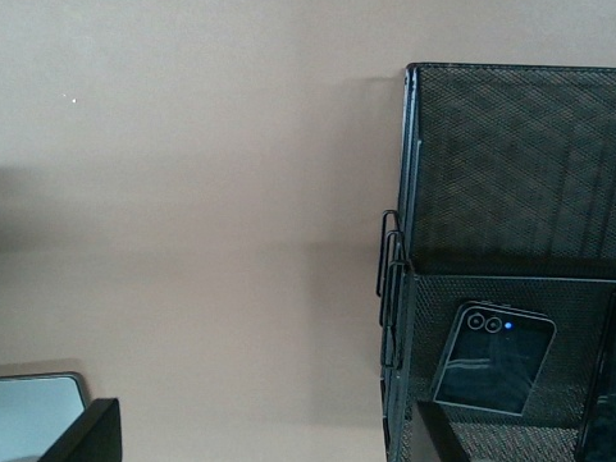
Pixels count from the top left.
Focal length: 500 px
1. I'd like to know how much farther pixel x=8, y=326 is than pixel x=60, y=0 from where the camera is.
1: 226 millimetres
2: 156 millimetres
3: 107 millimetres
3
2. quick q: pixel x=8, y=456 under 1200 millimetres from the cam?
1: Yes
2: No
1
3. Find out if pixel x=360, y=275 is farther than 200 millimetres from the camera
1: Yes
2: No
1
